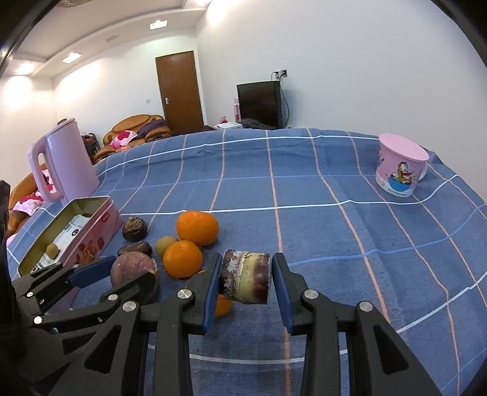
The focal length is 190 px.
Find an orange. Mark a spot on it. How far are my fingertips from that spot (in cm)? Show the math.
Where the fingertips would meet: at (246, 261), depth ≈ 12.9 cm
Orange: at (198, 227), depth ≈ 18.3 cm
Ahead = object depth - fingertip depth = 18.3 - 12.9 = 5.4 cm
Right of the fingertips ≈ -4.8 cm
Down from the fingertips ≈ -1.8 cm
Distance = sqrt(ahead^2 + right^2 + down^2) = sqrt(5.4^2 + (-4.8)^2 + (-1.8)^2) = 7.4 cm
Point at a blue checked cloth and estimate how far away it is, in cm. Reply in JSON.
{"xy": [300, 193], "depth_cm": 27.2}
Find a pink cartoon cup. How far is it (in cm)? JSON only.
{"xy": [394, 161], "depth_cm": 21.9}
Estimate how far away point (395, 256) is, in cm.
15.5
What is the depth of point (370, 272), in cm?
14.5
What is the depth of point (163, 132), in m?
2.856
